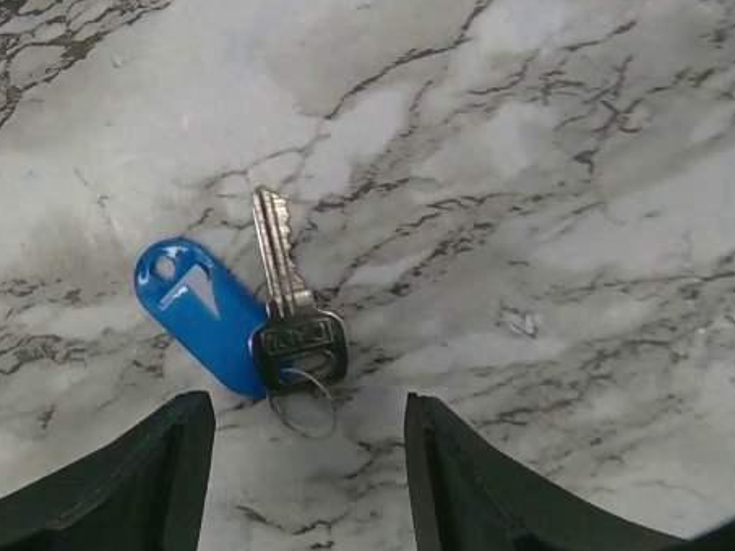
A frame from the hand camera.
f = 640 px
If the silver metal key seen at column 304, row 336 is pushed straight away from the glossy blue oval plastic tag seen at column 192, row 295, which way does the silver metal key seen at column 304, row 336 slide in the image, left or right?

right

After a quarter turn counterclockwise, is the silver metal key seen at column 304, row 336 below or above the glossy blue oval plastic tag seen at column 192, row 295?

above

